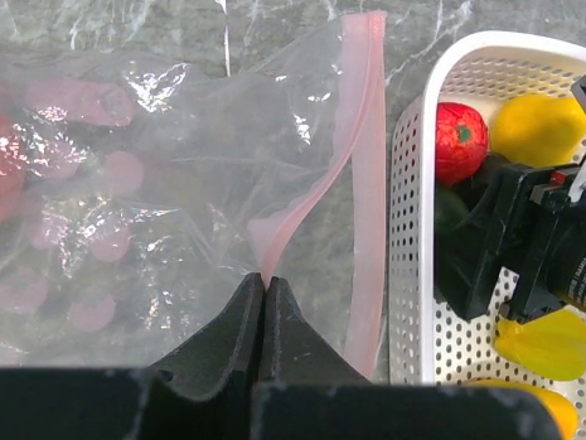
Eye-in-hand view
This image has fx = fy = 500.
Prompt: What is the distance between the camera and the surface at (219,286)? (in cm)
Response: 36.1 cm

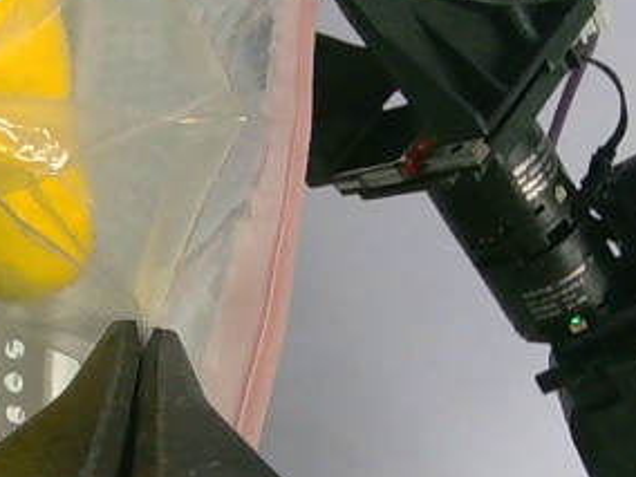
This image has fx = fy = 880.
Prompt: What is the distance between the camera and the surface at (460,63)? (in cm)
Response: 34.1 cm

